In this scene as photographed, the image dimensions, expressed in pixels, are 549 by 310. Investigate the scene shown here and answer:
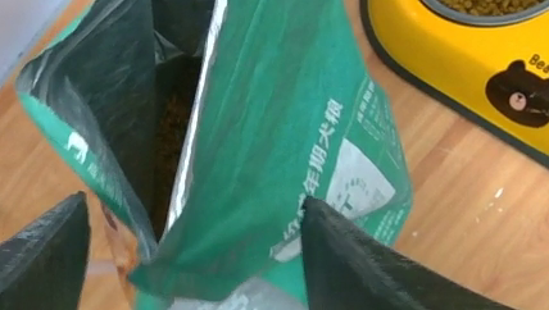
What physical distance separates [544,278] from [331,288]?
1.203 ft

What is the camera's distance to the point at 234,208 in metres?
0.169

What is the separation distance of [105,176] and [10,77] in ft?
1.919

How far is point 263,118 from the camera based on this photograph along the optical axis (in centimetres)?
17.2

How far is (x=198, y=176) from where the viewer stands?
5.88 inches

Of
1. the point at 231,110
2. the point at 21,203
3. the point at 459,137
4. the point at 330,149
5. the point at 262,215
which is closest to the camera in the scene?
the point at 231,110

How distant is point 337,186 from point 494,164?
0.288m

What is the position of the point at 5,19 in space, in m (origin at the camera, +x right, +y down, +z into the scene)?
(-0.319, -0.161, 0.618)

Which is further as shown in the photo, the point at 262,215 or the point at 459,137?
the point at 459,137

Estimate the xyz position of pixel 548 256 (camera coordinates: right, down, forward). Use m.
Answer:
(0.198, 0.075, 0.437)

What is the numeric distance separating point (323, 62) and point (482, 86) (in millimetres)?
291

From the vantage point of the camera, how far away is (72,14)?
0.635 m

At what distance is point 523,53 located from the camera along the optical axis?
430 millimetres

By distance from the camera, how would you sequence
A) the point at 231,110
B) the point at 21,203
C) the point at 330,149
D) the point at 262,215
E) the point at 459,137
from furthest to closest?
the point at 21,203 > the point at 459,137 > the point at 330,149 > the point at 262,215 > the point at 231,110

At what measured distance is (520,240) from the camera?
44.5 cm

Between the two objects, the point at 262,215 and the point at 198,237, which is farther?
the point at 262,215

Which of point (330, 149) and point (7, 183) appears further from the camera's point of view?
point (7, 183)

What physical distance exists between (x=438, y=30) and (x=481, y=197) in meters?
0.136

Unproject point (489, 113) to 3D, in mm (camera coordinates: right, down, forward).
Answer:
(166, -33, 461)

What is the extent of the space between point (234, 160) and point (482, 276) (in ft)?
1.118

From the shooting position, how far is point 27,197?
592 millimetres

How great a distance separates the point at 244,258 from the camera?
17.9 cm

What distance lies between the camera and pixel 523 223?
44.7cm
